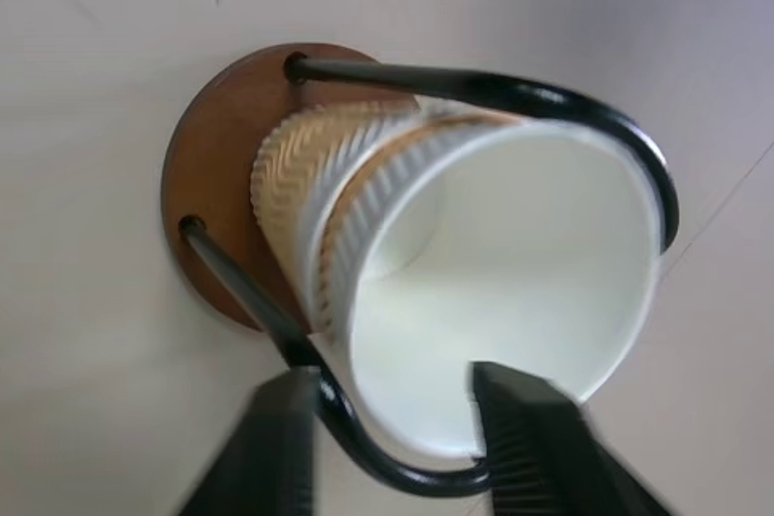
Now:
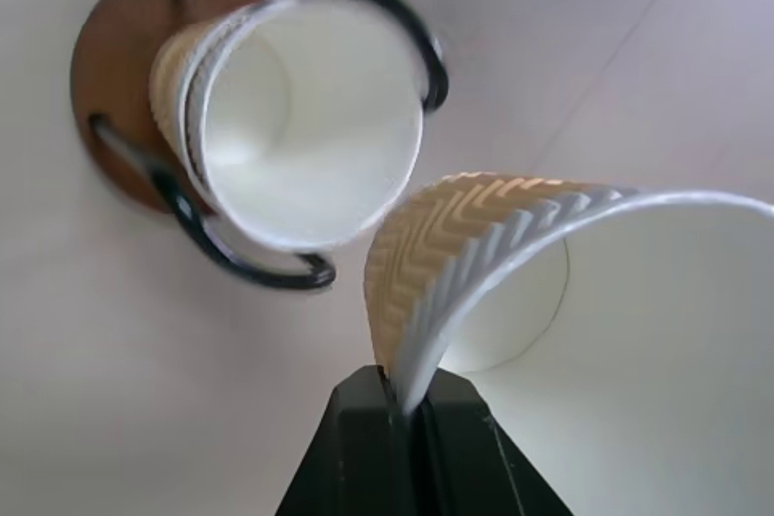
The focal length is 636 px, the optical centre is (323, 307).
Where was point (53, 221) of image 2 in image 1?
[127, 333]
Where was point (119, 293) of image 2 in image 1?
[193, 414]
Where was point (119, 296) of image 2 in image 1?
[192, 418]
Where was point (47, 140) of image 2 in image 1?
[130, 243]
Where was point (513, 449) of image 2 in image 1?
on the gripper
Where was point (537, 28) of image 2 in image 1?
[680, 128]
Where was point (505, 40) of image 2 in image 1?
hidden
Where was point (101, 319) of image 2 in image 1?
[170, 443]
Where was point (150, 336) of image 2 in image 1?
hidden
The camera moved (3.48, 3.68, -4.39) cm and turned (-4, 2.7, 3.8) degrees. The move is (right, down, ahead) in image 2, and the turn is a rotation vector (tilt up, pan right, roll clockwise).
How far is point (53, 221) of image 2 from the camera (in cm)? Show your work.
Match in image 1: (127, 333)
Lens distortion: small
Without the rotation = (127, 333) rotated by (4, -2.7, -3.8) degrees = (95, 303)
Shift in y = 303 - 221 = 82 px
Pixels from centre = 303 - 307 = -4 px
Depth = (focal length * move down - pixels from centre * move ahead) / shift = (636 * 3.68 - (-4) * (-4.39)) / 82 = (2340.48 - 17.56) / 82 = 2322.92 / 82 = 28.3 cm
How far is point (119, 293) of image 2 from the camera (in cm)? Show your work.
Match in image 1: (193, 414)
Lens distortion: small
Without the rotation = (193, 414) rotated by (4, -2.7, -3.8) degrees = (169, 379)
Shift in y = 379 - 293 = 86 px
Pixels from centre = 379 - 307 = 72 px
Depth = (focal length * move down - pixels from centre * move ahead) / shift = (636 * 3.68 - 72 * (-4.39)) / 86 = (2340.48 - (-316.08)) / 86 = 2656.56 / 86 = 30.9 cm
